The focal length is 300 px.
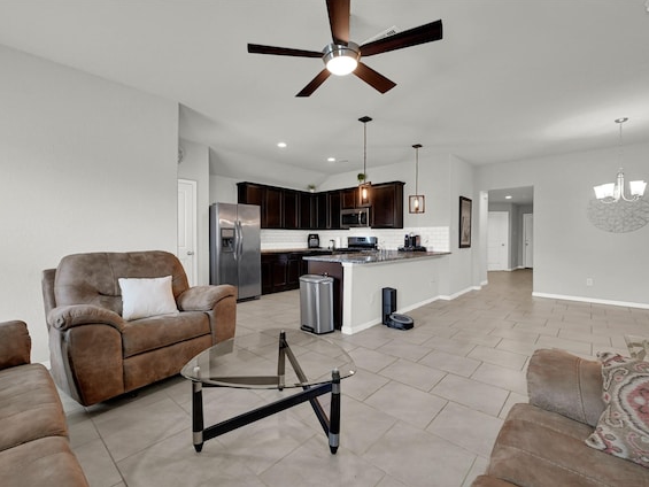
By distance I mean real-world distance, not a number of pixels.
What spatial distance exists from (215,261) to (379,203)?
138 inches

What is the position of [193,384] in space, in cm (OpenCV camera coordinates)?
(-69, 74, 153)

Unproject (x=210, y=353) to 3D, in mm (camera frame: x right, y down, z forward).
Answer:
(-743, 711, 1898)

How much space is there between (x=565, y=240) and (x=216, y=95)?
21.0 ft

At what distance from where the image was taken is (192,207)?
190 inches

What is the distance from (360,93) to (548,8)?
1.62m

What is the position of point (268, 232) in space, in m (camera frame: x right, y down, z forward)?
(-1.33, -0.25, 6.85)

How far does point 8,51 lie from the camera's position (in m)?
2.39

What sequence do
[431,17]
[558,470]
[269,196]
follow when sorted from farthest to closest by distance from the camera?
[269,196], [431,17], [558,470]

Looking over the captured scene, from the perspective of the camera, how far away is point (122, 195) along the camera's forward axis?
3007 mm

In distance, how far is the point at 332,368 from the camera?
175cm

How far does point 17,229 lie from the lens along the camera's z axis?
2426 mm

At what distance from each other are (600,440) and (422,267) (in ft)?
14.0

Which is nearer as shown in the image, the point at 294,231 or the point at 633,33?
the point at 633,33

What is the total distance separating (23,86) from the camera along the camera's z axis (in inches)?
96.9

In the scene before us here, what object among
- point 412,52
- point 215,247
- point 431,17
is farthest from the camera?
point 215,247

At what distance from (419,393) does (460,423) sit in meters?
0.37

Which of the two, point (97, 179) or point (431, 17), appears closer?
point (431, 17)

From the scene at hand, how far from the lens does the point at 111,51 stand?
2462 mm

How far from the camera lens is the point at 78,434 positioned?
1.71 m

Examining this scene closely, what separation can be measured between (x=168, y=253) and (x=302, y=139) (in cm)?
286

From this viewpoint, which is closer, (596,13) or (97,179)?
(596,13)

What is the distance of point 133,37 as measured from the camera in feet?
7.56
